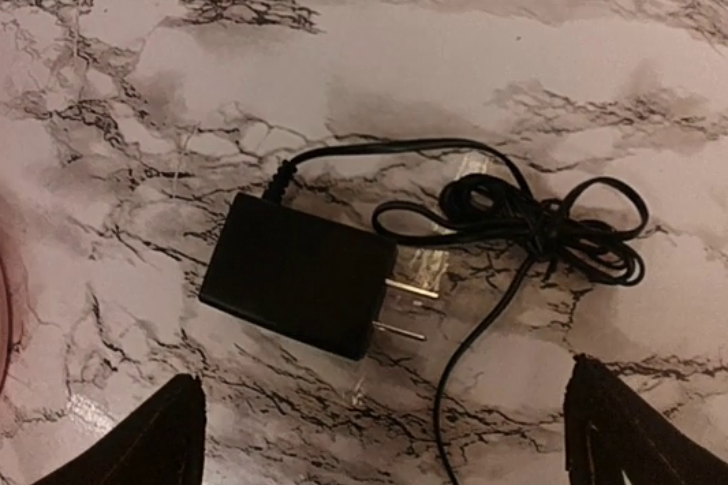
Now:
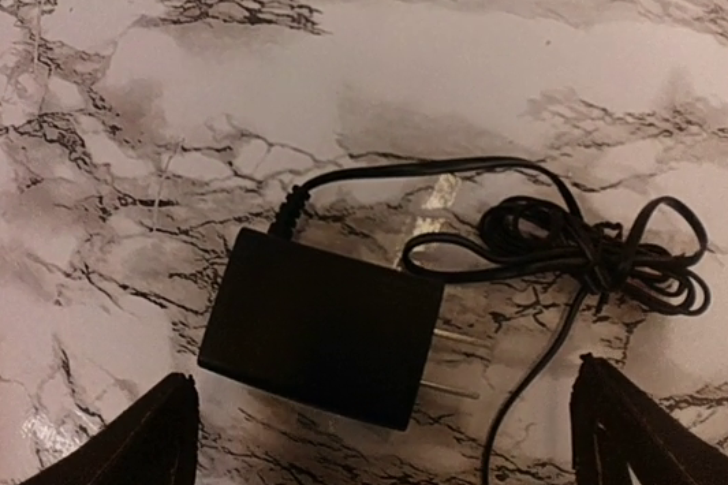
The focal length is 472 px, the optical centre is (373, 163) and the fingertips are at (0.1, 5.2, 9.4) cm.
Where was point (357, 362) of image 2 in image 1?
[322, 301]
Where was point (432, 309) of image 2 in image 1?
[385, 262]
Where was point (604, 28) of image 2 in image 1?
[575, 24]
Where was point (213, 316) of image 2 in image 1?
[212, 263]
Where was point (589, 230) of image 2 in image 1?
[535, 204]
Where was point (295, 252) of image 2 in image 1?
[280, 213]
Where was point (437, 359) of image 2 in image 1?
[400, 310]
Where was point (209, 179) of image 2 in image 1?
[220, 155]
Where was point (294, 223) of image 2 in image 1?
[283, 191]
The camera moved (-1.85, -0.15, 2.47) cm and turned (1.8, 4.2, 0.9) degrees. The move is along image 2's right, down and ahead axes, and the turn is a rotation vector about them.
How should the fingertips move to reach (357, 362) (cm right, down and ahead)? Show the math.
Same point in image 1: (322, 301)
Lens distortion: small
Corrected for the turn = (322, 301) rotated by (-1.8, -4.2, -0.9) degrees = (288, 320)
Shift in x = 288 - 357 = -69 px
Pixels from centre = 288 - 373 = -85 px
Depth = (focal length * move right - pixels from centre * move ahead) / shift = (472 * (-1.85) - (-85) * 2.47) / (-69) = (-873.2 - (-209.95)) / (-69) = -663.25 / (-69) = 9.6 cm
Right of the camera ~ -0.3 cm
Down from the camera ~ 4.3 cm
From the fingertips = (right, down, depth) - fingertips = (-0.3, 4.3, 9.6) - (0.1, 5.2, 9.4) = (-0.4, -0.9, 0.2) cm
Between the fingers? maybe
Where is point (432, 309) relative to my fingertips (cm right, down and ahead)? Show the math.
Same point in image 1: (385, 262)
Lens distortion: small
Corrected for the turn = (385, 262) rotated by (-1.8, -4.2, -0.9) degrees = (352, 278)
Shift in x = 352 - 432 = -80 px
Pixels from centre = 352 - 373 = -21 px
Depth = (focal length * move right - pixels from centre * move ahead) / shift = (472 * (-1.85) - (-21) * 2.47) / (-80) = (-873.2 - (-51.87)) / (-80) = -821.33 / (-80) = 10.3 cm
Right of the camera = (x - centre x) * depth / focal length = (432 - 373) * 10.3 / 472 = 1.3 cm
Down from the camera = (y - centre y) * depth / focal length = (309 - 163) * 10.3 / 472 = 3.2 cm
From the fingertips = (right, down, depth) - fingertips = (1.3, 3.2, 10.3) - (0.1, 5.2, 9.4) = (1.2, -2.0, 0.9) cm
Between the fingers? no
